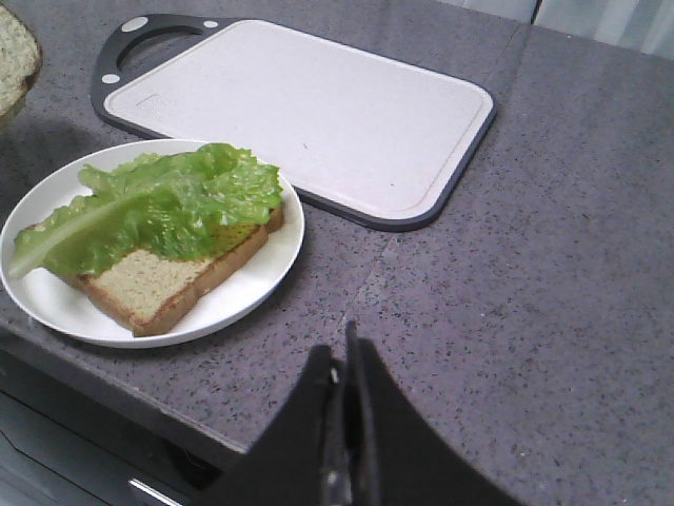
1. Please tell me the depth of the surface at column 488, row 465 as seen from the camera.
The surface at column 488, row 465 sits about 26.1cm away.
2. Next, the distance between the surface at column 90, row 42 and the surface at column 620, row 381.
Straight line: 54.8cm.
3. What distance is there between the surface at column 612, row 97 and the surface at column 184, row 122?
Just about 42.9cm.
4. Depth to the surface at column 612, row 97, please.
The depth is 54.1cm.
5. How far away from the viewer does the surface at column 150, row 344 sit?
Approximately 27.7cm.
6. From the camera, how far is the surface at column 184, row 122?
43.9cm, roughly.
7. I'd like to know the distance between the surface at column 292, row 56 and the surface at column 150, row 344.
~36.2cm
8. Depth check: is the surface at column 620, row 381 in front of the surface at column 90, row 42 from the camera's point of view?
yes
